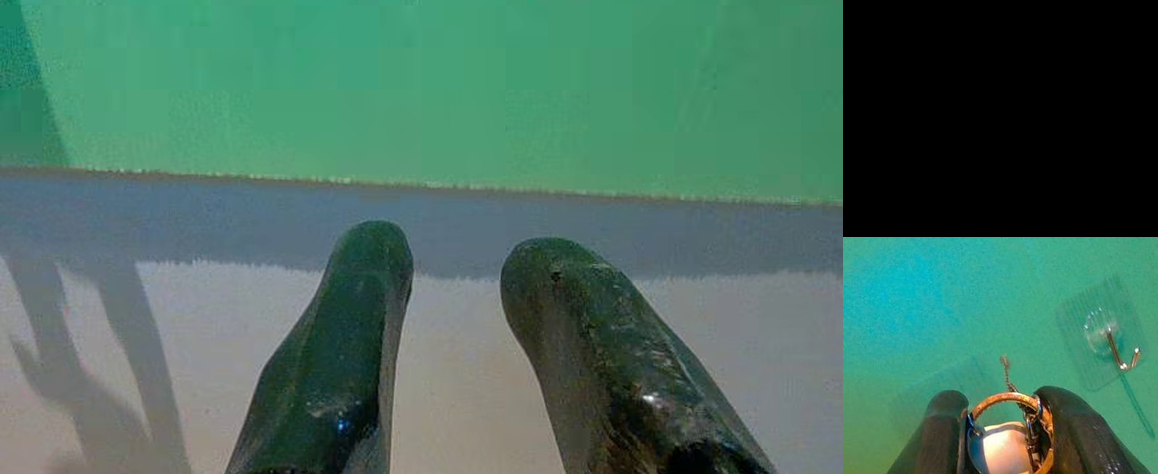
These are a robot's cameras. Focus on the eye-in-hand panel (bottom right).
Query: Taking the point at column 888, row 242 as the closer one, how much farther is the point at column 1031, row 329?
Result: 2.6 cm
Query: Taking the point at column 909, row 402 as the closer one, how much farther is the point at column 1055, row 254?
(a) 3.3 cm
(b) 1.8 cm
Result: a
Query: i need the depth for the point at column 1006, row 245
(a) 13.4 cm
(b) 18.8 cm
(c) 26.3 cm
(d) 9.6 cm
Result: b
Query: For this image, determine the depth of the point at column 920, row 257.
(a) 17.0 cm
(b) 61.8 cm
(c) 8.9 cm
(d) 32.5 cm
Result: a
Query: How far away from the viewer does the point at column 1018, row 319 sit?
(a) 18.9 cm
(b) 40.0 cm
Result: a
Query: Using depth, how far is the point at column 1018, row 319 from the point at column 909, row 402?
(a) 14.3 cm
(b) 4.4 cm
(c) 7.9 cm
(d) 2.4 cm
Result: c
